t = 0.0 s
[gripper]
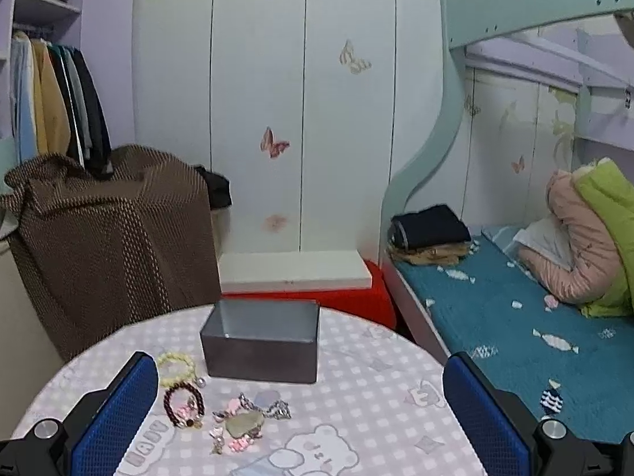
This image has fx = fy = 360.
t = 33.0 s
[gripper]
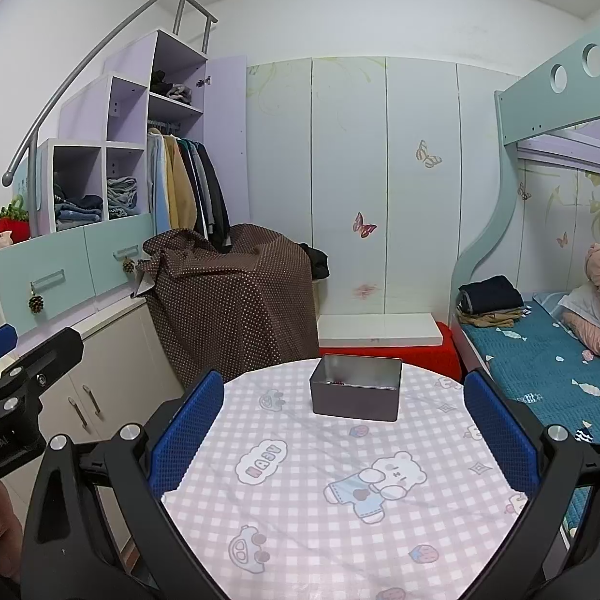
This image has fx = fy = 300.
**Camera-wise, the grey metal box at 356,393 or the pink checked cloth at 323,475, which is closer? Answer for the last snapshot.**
The pink checked cloth.

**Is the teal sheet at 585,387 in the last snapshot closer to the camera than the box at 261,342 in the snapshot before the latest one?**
No.

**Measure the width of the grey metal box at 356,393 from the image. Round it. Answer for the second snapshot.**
14 centimeters.

